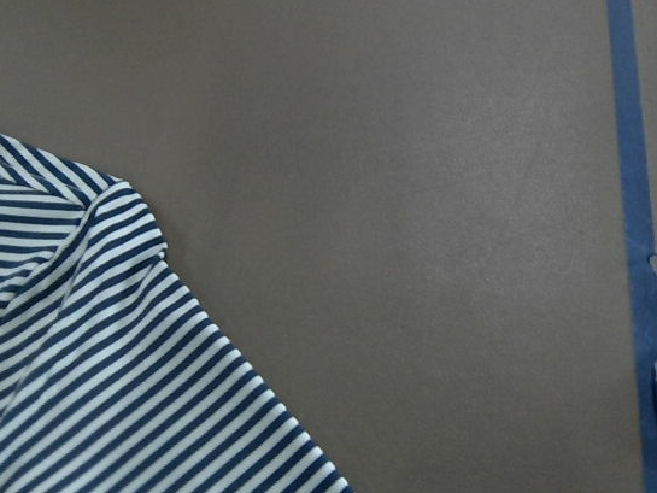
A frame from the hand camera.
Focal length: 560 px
### Who's closer to the camera, the spot at pixel x=341, y=491 or the spot at pixel x=74, y=46?
The spot at pixel x=341, y=491 is in front.

### The spot at pixel x=58, y=176 or the spot at pixel x=283, y=486, farther from camera?
the spot at pixel x=58, y=176

### Is it the spot at pixel x=422, y=409 or the spot at pixel x=70, y=80 that's farther from the camera?
The spot at pixel x=70, y=80 is the more distant one.

### What's the camera depth reading for the spot at pixel x=516, y=212?
It's about 21.0 centimeters away.

### Taking depth into account, what's the distance between the spot at pixel x=341, y=491 and the spot at pixel x=516, y=212?
11.7 centimeters or so.

### Could you work out the distance between the spot at pixel x=58, y=176 and the spot at pixel x=422, y=409?
Best guess: 17.1 centimeters.

